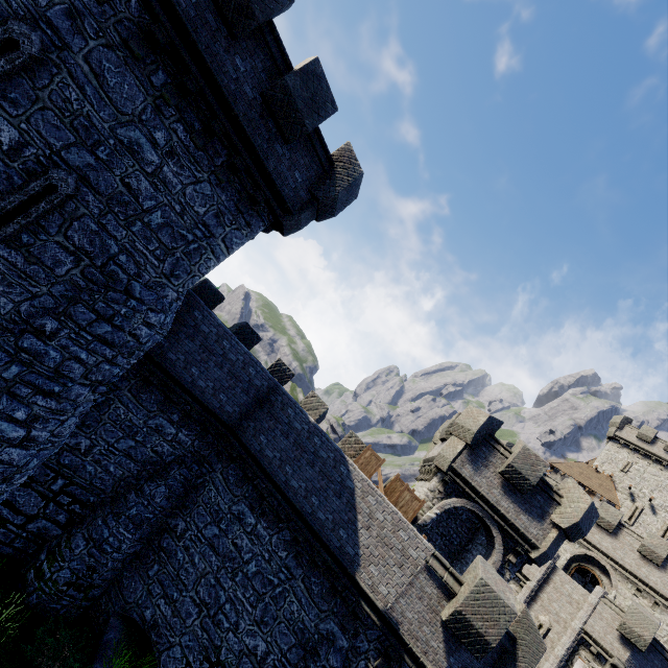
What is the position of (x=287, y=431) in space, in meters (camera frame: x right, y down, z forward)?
(-1.87, 3.92, 13.42)

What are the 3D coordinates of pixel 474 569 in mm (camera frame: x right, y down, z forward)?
(4719, 7911, 11227)

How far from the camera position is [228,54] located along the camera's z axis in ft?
26.8

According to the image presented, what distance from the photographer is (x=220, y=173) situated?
931 cm

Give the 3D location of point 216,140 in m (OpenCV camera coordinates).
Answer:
(-3.21, -5.29, 9.12)

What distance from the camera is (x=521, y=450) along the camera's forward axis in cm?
1578

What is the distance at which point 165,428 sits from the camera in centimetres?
1297

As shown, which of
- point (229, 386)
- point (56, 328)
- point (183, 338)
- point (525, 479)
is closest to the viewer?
point (56, 328)

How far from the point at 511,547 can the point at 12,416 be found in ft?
62.4

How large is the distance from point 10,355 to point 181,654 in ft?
36.7

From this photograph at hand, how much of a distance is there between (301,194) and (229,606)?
14.3 m

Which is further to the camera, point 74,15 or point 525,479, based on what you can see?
point 525,479

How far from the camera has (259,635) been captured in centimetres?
1138

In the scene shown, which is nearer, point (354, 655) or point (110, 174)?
point (110, 174)

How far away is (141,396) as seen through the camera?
12.4 metres

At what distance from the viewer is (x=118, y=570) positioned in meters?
12.0

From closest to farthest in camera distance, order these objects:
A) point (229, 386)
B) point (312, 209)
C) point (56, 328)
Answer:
point (56, 328) → point (312, 209) → point (229, 386)

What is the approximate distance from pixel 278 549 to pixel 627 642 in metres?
24.1

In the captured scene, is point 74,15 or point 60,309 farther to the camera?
point 60,309

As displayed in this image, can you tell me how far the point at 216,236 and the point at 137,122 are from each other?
3.17 meters

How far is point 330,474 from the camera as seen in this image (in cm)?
1267

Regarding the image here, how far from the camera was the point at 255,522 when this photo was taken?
12.7m

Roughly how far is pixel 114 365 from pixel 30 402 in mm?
1923
